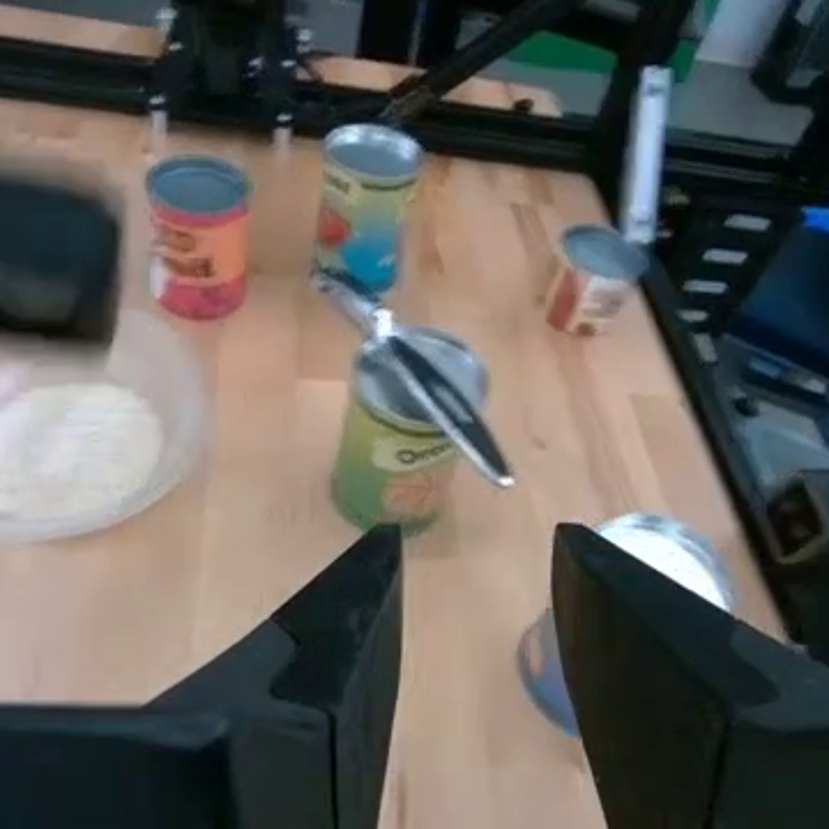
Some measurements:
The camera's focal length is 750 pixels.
### To push the silver-topped can at (657, 540) toward the green can at (394, 452), which side of the silver-topped can at (657, 540) does my hand go on, left or right, from the camera's view?
right

### If the silver-topped can at (657, 540) and the green can at (394, 452) were accidentally swapped, on which side of the green can at (394, 452) would the silver-topped can at (657, 540) then be, right or left?
left

